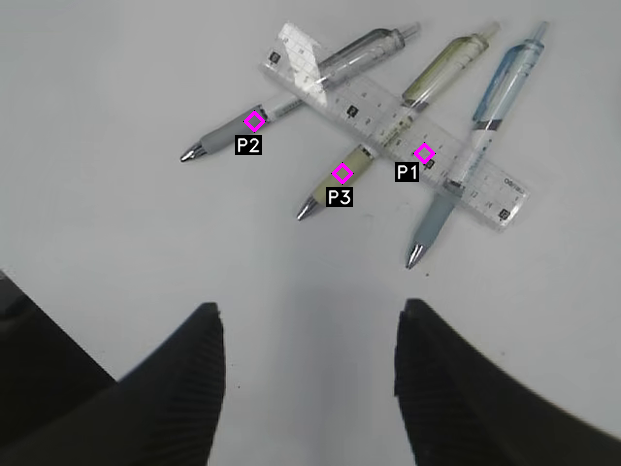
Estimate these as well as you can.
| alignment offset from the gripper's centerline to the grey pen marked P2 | 2.7 centimetres left, then 1.1 centimetres up |
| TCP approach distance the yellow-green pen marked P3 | 15.4 centimetres |
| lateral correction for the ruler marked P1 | 6.7 centimetres right |
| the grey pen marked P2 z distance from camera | 26.6 centimetres |
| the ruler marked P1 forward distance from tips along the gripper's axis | 15.2 centimetres |
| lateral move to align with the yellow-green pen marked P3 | 2.2 centimetres right |
